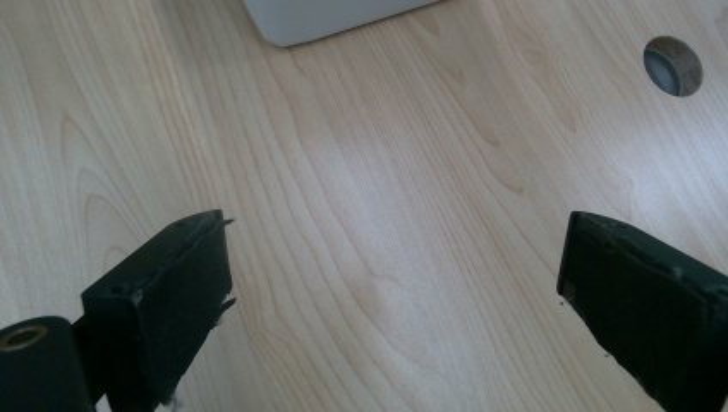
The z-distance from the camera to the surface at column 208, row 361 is 18.4 cm.
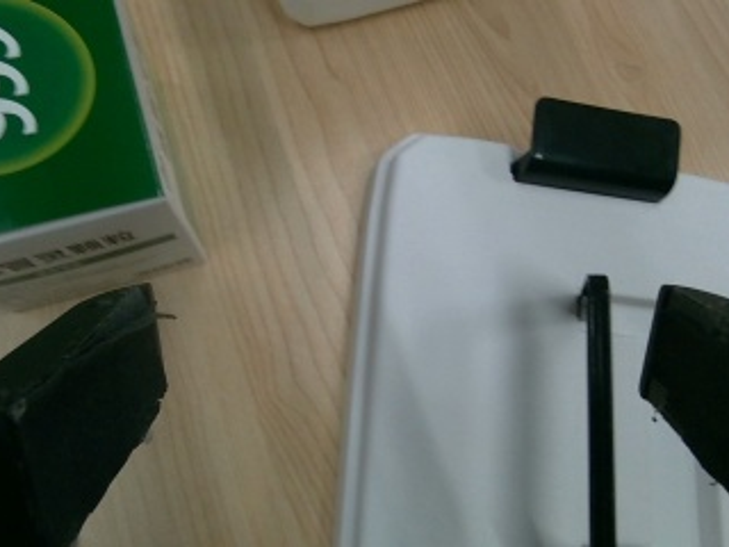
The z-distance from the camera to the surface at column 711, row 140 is 26.2 cm.
